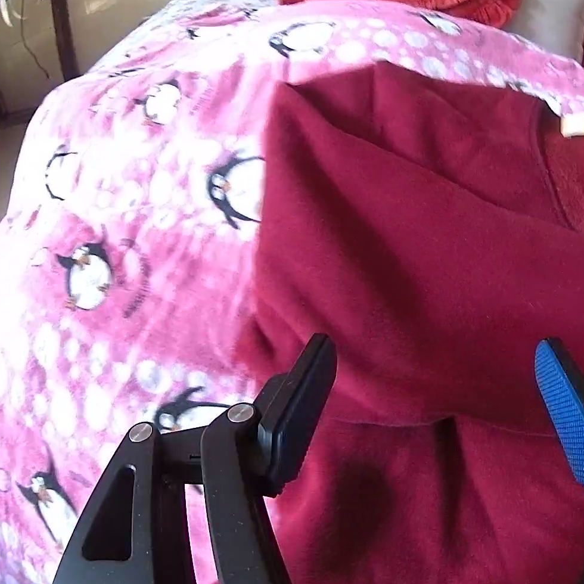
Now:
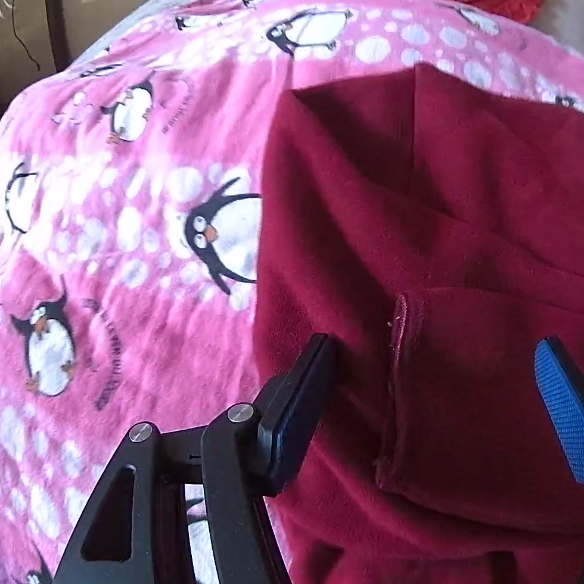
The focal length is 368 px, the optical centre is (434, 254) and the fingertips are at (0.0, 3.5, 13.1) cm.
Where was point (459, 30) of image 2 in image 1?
[422, 33]
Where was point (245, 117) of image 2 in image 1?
[252, 103]
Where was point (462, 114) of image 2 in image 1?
[410, 94]
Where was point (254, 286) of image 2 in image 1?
[258, 225]
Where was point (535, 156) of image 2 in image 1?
[470, 123]
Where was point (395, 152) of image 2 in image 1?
[360, 122]
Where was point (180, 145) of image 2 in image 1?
[203, 125]
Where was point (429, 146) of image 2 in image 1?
[386, 117]
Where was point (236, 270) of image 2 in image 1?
[245, 213]
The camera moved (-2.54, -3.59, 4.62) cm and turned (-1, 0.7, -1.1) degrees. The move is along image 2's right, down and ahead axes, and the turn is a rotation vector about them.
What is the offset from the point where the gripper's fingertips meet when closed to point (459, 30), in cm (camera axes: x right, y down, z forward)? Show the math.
Same point in image 1: (422, 33)
Lens distortion: too large to triangulate
Estimated depth ≈ 20.9 cm
Right of the camera ≈ 1.7 cm
Down from the camera ≈ -14.7 cm
From the fingertips = (right, down, depth) - fingertips = (1.7, -14.7, 20.9) - (0.0, 3.5, 13.1) = (1.7, -18.2, 7.8) cm
Would closing now pinch that exact spot? no
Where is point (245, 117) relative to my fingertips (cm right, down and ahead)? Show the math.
Same point in image 1: (252, 103)
Lens distortion: too large to triangulate
Estimated depth ≈ 15.2 cm
Right of the camera ≈ -9.1 cm
Down from the camera ≈ -6.6 cm
From the fingertips = (right, down, depth) - fingertips = (-9.1, -6.6, 15.2) - (0.0, 3.5, 13.1) = (-9.1, -10.1, 2.1) cm
Would closing now pinch that exact spot? no
